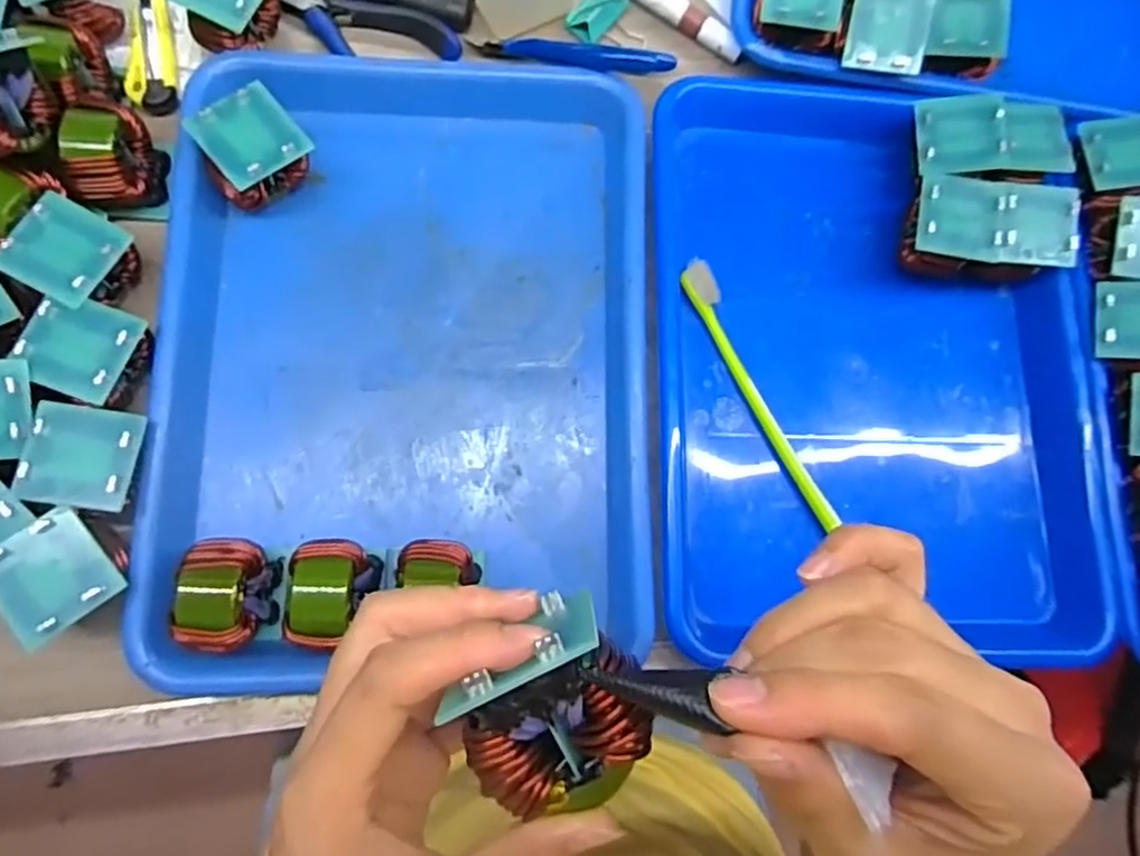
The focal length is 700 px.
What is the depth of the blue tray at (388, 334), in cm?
36.1
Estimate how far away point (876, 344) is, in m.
0.37
